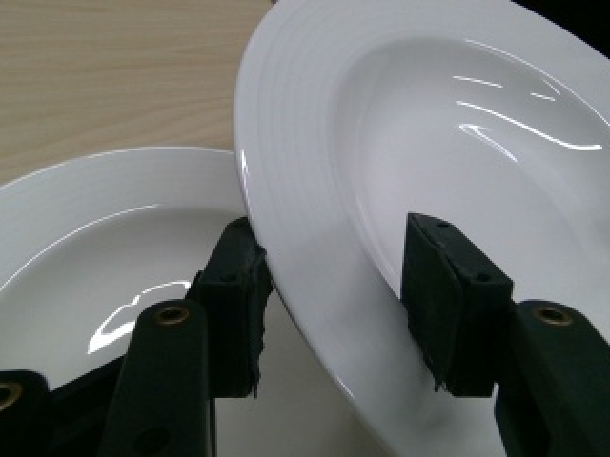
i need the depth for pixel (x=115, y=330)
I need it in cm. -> Looks like 17 cm.
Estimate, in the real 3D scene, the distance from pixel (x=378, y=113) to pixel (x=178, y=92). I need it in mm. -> Approximately 171 mm.
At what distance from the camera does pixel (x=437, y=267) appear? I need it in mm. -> Looks like 79 mm.
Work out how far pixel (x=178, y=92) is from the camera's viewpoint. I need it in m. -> Approximately 0.28 m.
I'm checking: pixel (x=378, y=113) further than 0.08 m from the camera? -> yes
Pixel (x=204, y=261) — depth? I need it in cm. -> I'd estimate 19 cm.
